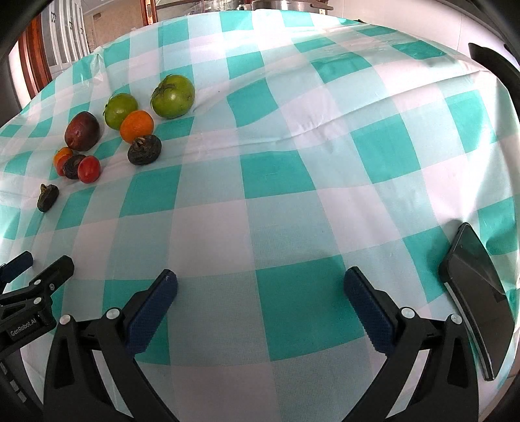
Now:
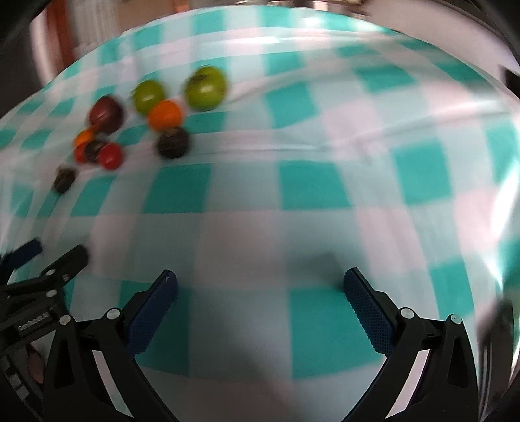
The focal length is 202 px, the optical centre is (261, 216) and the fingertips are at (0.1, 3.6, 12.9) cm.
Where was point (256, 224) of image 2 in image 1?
[224, 214]
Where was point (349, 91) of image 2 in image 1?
[308, 82]
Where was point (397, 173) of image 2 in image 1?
[359, 153]
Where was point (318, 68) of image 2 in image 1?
[278, 64]
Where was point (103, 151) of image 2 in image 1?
[81, 166]
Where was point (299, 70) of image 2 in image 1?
[260, 69]
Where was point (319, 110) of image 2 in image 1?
[280, 104]
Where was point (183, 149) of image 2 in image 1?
[154, 154]
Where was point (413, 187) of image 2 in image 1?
[378, 164]
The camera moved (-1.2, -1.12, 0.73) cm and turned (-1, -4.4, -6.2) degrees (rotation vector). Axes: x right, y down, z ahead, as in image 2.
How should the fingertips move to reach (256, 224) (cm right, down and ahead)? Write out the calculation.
Same point in image 1: (224, 214)
Lens distortion: small
Corrected for the turn = (224, 214) rotated by (1, 4.4, 6.2) degrees = (240, 207)
Disparity in y = 207 - 224 = -17 px
Pixels from centre = 207 - 216 = -9 px
Depth = (focal length * move down - pixels from centre * move ahead) / disparity = (202 * (-1.12) - (-9) * 0.73) / (-17) = (-226.24 - (-6.57)) / (-17) = -219.67 / (-17) = 12.9 cm
Right of the camera = (x - centre x) * depth / focal length = (256 - 261) * 12.9 / 202 = -0.3 cm
Down from the camera = (y - centre y) * depth / focal length = (224 - 216) * 12.9 / 202 = 0.5 cm
Offset = (right, down, depth) - fingertips = (-0.3, 0.5, 12.9) - (0.1, 3.6, 12.9) = (-0.4, -3.1, 0.0) cm
Is that point where the fingertips would close? no
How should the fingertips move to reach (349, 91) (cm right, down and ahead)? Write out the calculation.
Same point in image 1: (308, 82)
Lens distortion: too large to triangulate
Depth by eye ≈ 15.6 cm
Right of the camera ≈ 8.6 cm
Down from the camera ≈ -12.3 cm
Offset = (right, down, depth) - fingertips = (8.6, -12.3, 15.6) - (0.1, 3.6, 12.9) = (8.5, -15.9, 2.7) cm
Is that point where the fingertips would close? no
